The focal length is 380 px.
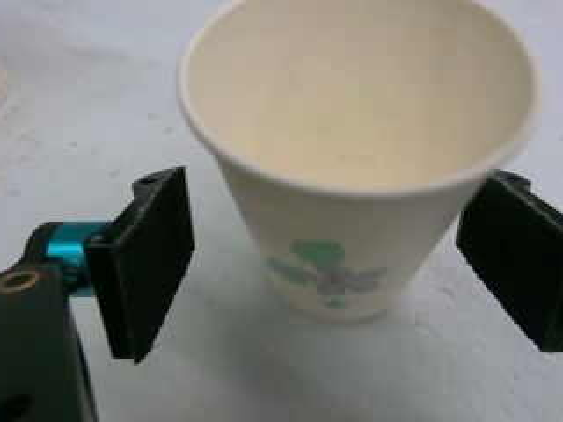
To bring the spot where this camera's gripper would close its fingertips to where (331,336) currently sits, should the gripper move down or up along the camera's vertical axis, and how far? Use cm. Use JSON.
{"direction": "down", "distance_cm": 3.4}

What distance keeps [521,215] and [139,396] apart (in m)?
0.113

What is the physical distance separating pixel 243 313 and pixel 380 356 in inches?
1.82

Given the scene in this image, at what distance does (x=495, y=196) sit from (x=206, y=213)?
105 mm

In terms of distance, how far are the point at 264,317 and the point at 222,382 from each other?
0.93 inches

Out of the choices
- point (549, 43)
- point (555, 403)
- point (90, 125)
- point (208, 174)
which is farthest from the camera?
point (549, 43)

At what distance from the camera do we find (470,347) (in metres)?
0.119

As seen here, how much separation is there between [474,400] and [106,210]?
147 millimetres

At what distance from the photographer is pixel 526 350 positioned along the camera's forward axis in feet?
0.385

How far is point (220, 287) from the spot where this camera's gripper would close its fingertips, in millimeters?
46

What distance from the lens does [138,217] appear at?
78 mm

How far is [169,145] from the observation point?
0.586 ft

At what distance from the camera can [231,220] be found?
0.152 metres

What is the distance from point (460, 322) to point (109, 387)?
11.2 cm

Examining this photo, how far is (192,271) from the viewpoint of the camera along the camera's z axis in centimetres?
13.9

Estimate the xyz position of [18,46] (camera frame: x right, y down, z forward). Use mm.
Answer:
(-160, -101, 238)

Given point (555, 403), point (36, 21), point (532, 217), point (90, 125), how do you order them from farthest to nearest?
point (36, 21) > point (90, 125) > point (555, 403) > point (532, 217)

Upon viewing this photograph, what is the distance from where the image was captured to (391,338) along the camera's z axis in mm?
122

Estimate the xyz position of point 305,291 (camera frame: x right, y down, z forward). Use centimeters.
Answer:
(0.6, 2.0, 9.6)

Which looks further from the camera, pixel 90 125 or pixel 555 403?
pixel 90 125

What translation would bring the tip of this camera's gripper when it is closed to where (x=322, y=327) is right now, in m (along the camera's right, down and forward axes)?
(0.001, 0.032, 0.013)

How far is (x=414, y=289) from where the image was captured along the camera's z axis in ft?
0.430

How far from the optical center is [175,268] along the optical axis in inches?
3.80

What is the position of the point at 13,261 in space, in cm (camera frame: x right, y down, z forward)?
(-10.0, 1.9, 14.5)

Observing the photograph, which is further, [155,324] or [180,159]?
[180,159]

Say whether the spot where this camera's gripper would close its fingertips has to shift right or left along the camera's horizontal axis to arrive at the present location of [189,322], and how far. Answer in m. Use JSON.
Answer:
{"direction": "left", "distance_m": 0.043}

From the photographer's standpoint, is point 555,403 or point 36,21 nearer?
point 555,403
